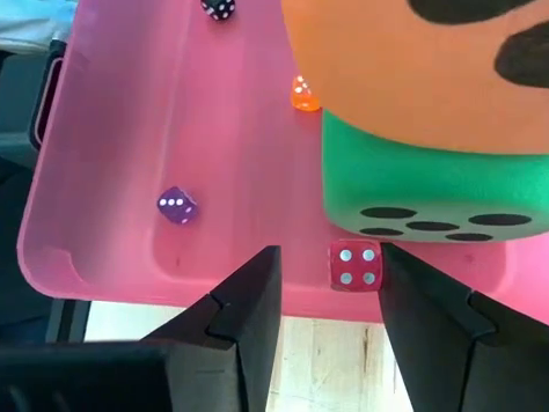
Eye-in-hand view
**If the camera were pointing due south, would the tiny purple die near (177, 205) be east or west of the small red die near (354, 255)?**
east

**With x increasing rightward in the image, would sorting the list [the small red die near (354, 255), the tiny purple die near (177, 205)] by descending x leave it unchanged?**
yes

